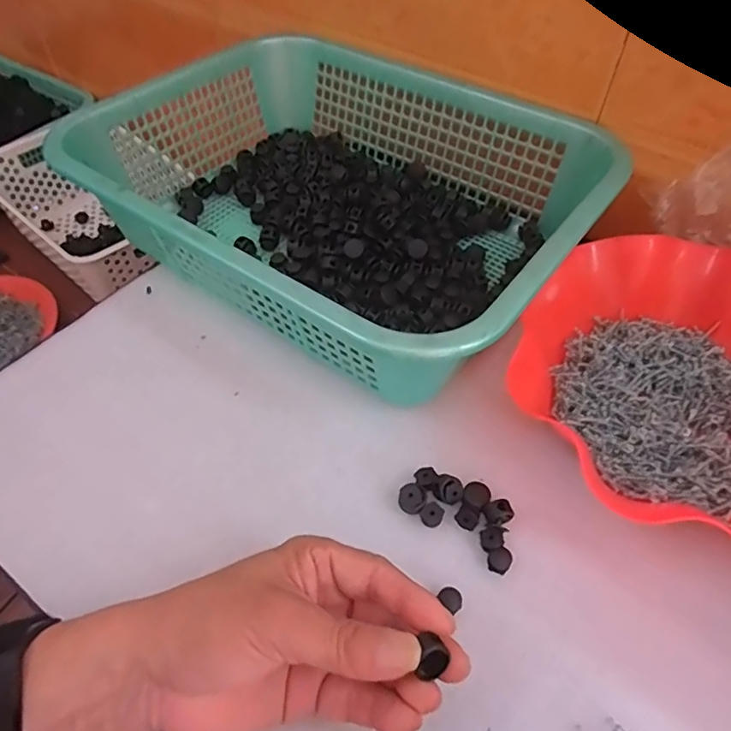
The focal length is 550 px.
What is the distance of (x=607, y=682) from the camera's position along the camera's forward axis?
280mm

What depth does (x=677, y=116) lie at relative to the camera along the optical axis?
406 mm

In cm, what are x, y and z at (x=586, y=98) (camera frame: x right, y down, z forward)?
(17.7, -21.3, 43.7)

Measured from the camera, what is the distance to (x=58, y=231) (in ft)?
2.76

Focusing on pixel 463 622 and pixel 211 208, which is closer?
pixel 463 622

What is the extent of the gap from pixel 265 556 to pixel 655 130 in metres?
0.41

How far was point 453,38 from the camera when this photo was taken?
48.0cm

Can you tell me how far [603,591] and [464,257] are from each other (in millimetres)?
268

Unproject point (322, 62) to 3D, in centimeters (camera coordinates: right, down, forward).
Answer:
(-4.3, -30.4, 55.1)

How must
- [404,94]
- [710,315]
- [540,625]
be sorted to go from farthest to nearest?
[404,94]
[710,315]
[540,625]

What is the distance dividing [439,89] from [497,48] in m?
0.06

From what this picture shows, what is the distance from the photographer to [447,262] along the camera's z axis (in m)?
0.45

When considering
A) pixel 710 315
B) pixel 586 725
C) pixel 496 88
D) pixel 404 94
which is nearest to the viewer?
pixel 586 725

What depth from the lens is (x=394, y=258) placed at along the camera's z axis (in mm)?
457

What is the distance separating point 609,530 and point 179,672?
24.2cm

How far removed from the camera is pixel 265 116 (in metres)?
0.58

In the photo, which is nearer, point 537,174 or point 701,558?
point 701,558

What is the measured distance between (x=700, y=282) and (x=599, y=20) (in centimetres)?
20.6

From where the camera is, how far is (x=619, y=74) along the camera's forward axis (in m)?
0.41

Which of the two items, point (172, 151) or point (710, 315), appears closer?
point (710, 315)

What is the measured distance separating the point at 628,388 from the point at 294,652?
10.64 inches

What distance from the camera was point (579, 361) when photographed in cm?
38.7

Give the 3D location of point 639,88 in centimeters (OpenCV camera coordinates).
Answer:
(20.7, -20.9, 41.3)
